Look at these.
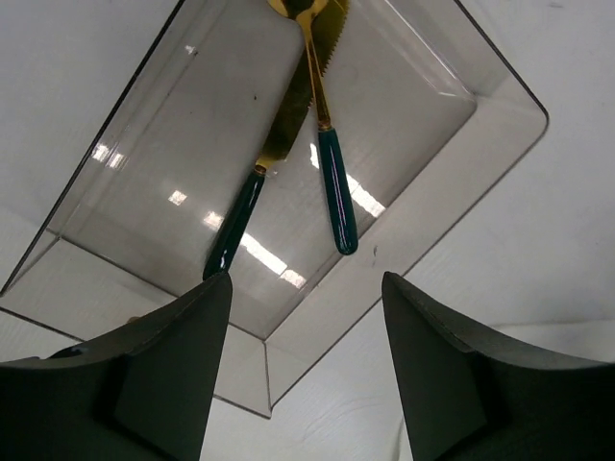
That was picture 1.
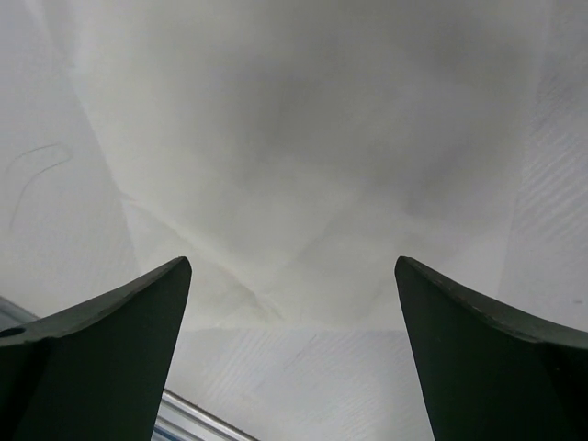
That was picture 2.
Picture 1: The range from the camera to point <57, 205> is 217 millimetres.
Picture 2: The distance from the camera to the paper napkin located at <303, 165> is 175 millimetres.
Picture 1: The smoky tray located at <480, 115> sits 233 millimetres from the camera.
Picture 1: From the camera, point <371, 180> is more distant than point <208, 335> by 125 millimetres.
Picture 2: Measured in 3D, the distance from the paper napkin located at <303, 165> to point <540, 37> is 105 millimetres.
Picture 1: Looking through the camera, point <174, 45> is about 191 millimetres away.
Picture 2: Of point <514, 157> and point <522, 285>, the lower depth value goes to point <514, 157>.
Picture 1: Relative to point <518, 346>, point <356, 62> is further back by 130 millimetres.
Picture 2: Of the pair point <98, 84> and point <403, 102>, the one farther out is point <98, 84>.
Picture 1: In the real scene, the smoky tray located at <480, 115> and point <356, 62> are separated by 87 millimetres, point to point.
